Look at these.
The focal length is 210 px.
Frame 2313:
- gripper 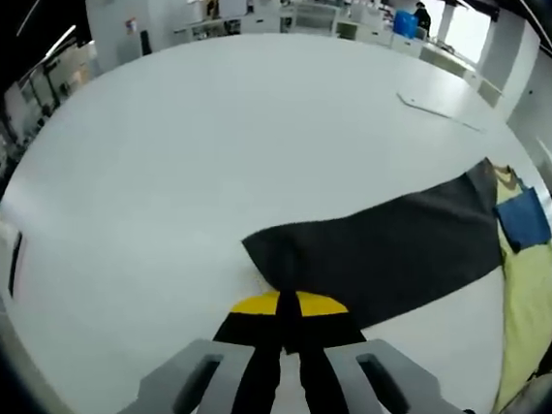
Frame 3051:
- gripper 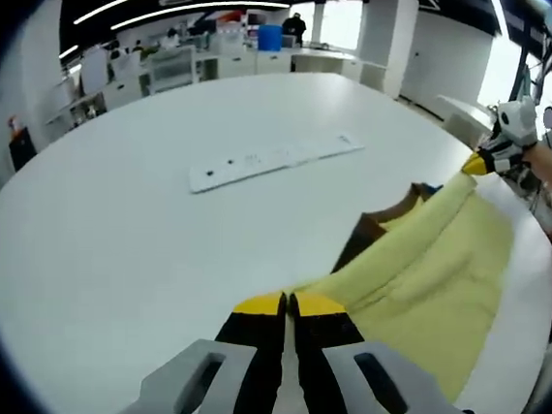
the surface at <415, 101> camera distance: 131.0 in.
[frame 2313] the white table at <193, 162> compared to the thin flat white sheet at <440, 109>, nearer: The white table.
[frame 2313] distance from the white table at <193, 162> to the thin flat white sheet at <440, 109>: 20.7 in.
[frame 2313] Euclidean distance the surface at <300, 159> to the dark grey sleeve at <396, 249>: 5.5 in.
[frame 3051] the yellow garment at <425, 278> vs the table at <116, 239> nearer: The yellow garment.
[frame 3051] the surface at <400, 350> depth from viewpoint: 4.3 in.
